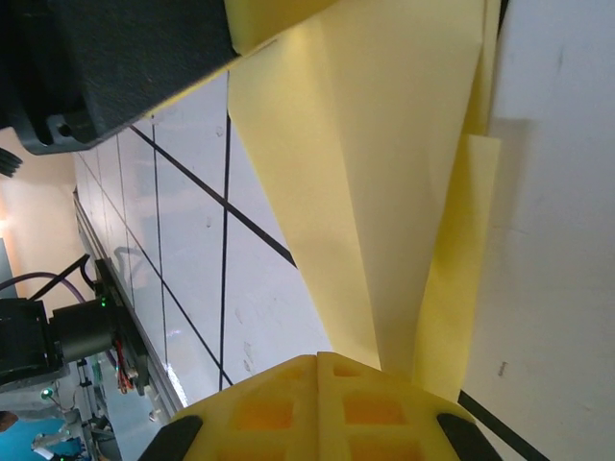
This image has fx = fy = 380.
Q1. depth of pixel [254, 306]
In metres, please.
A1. 0.164 metres

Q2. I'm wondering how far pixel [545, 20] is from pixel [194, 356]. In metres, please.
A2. 0.247 metres

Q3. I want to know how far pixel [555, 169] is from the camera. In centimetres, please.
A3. 6.3 centimetres

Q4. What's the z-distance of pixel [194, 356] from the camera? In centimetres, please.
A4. 24.8 centimetres

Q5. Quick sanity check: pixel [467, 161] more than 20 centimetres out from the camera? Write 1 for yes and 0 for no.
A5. 0

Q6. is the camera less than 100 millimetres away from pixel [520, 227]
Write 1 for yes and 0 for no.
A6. 1

